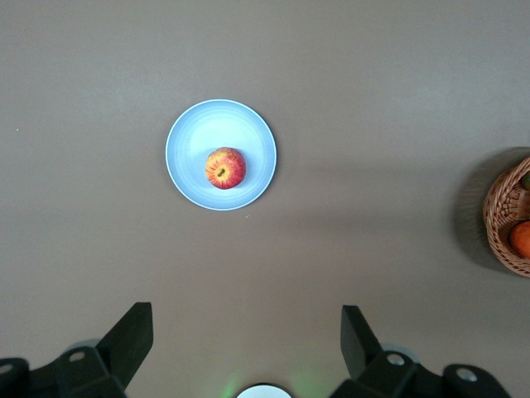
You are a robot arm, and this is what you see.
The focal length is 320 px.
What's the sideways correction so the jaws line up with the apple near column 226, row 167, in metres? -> Left: 0.060 m
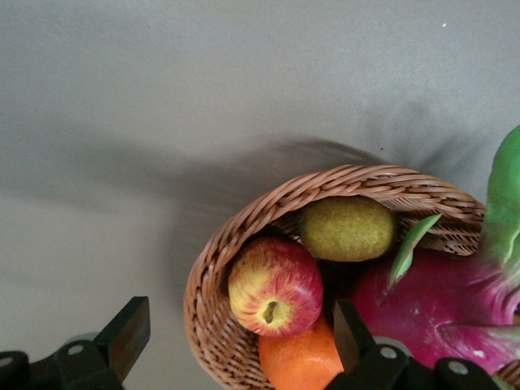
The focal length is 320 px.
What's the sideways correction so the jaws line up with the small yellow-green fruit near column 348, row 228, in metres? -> Right: 0.065 m
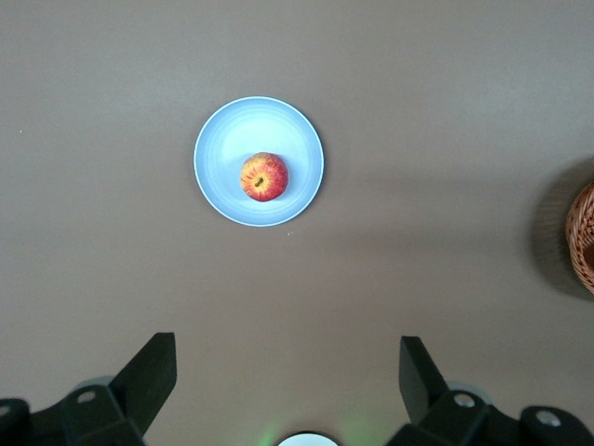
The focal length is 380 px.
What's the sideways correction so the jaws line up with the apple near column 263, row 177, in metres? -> Left: 0.061 m
